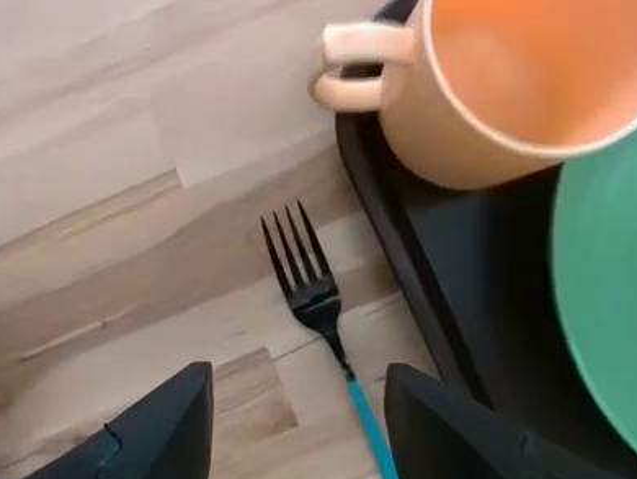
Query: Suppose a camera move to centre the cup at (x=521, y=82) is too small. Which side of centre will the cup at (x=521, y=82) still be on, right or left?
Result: right
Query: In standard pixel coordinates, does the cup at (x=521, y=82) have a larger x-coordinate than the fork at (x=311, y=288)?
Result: yes
